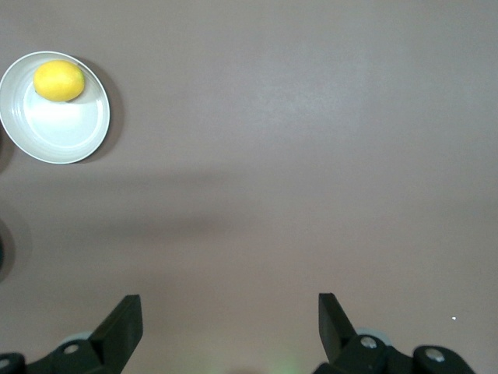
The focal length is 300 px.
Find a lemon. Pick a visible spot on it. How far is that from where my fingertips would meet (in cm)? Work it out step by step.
Where the fingertips would meet: at (231, 298), depth ≈ 16.4 cm
Lemon: at (59, 80), depth ≈ 49.0 cm
Ahead = object depth - fingertip depth = 49.0 - 16.4 = 32.6 cm
Right of the fingertips ≈ -30.4 cm
Down from the fingertips ≈ -23.6 cm
Distance = √(ahead² + right² + down²) = √(32.6² + (-30.4)² + (-23.6)²) = 50.4 cm
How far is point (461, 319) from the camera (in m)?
0.646
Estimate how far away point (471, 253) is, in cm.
62.1
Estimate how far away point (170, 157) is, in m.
0.580
